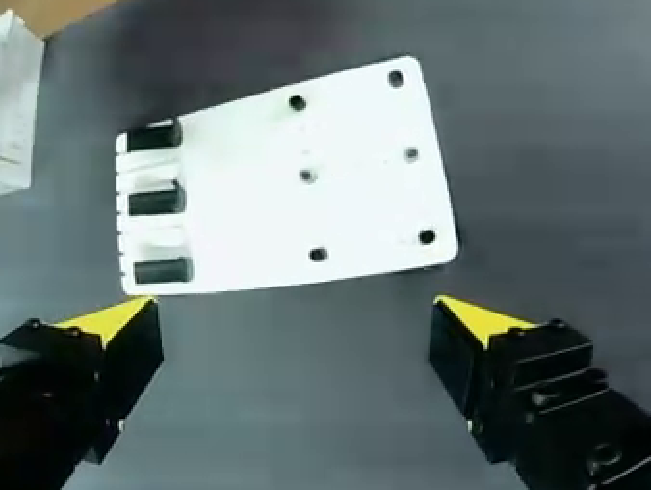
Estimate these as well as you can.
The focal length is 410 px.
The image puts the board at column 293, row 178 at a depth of 12.4 inches.
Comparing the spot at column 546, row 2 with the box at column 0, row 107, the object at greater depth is the box at column 0, row 107.
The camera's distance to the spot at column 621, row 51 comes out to 9.7 inches.
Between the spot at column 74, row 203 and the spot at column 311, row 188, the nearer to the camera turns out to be the spot at column 311, row 188.
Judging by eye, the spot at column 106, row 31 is 15.4 inches from the camera.
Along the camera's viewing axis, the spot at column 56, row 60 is 16.4 inches out.
